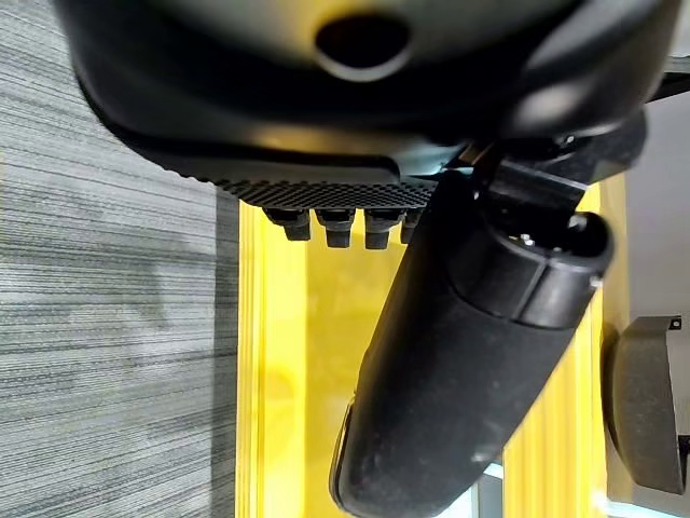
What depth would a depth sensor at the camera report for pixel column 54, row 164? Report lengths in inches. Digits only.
17.7
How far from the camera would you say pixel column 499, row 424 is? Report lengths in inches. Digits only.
2.9
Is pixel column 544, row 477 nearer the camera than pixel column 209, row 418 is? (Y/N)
Y.
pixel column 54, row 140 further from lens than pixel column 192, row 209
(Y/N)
N.
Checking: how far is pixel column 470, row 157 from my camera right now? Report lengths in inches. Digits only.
2.5
